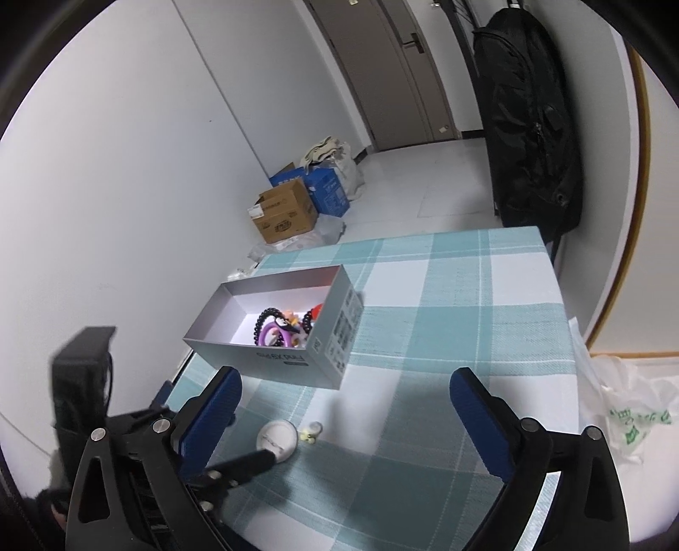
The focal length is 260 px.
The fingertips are 3.3 inches off the table.
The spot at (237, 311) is 0.8 inches above the table.
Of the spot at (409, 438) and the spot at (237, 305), the spot at (409, 438) is lower.
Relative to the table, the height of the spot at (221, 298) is 2.0 inches.
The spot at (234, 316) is 0.7 inches above the table.
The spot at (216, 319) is 1.6 inches above the table.
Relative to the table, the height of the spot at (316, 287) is 1.5 inches.
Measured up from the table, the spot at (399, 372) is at 0.0 inches.
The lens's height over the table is 7.4 inches.
